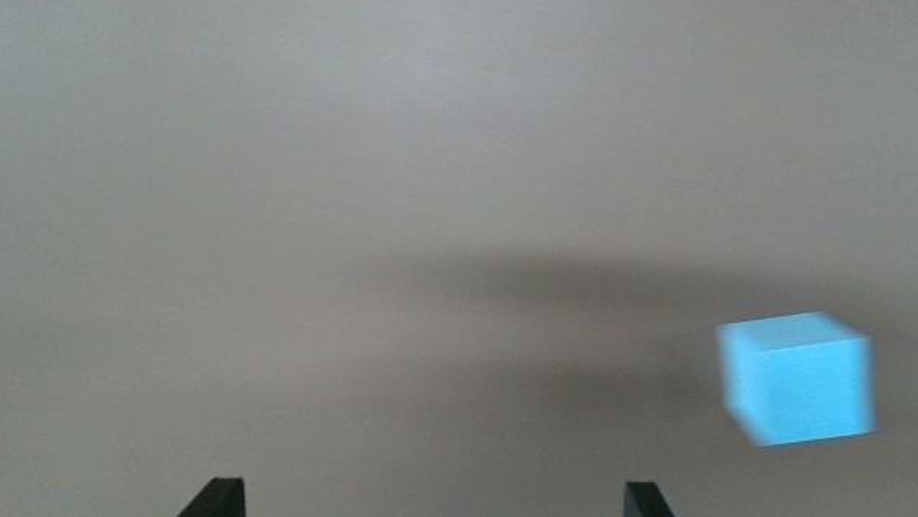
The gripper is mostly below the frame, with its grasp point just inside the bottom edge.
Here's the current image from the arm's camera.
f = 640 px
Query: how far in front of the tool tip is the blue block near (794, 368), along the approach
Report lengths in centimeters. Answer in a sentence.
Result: Along the gripper's pointing direction, the blue block near (794, 368) lies ahead of the fingertips by 20.9 centimeters.
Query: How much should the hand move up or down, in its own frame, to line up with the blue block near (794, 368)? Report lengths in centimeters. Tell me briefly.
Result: Move the gripper 2.5 centimeters down.
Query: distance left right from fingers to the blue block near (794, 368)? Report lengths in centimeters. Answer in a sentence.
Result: Measured left/right from the fingertips, the blue block near (794, 368) sits 19.6 centimeters right.
